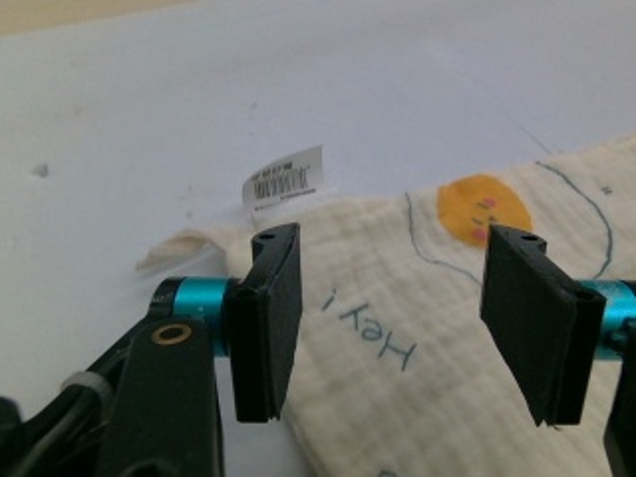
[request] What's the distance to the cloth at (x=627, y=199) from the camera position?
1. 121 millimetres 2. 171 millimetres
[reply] 2. 171 millimetres
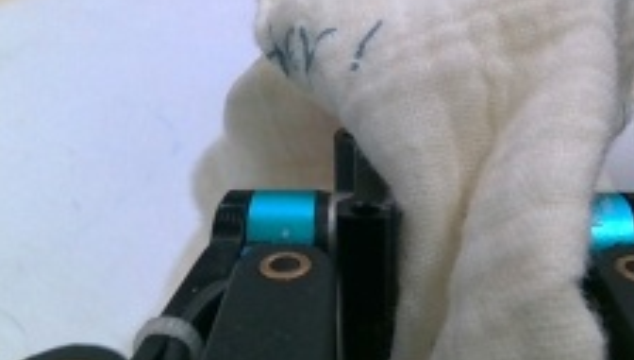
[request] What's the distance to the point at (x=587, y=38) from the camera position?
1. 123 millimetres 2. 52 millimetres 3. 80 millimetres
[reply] 3. 80 millimetres
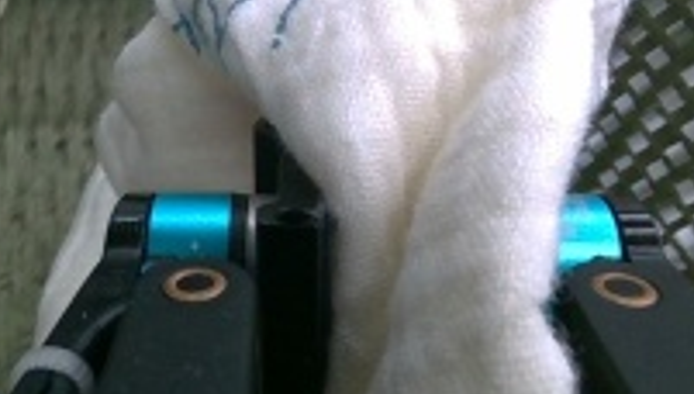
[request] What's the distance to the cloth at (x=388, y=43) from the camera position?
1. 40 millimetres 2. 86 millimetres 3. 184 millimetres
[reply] 2. 86 millimetres
